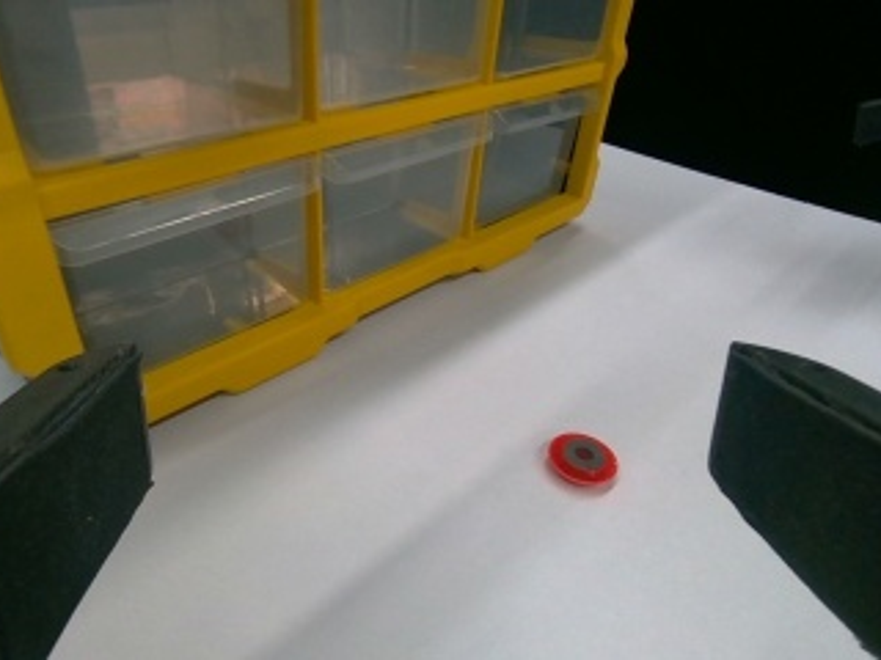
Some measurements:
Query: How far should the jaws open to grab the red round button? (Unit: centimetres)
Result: 2.9cm
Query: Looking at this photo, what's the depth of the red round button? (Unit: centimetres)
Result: 25.5cm
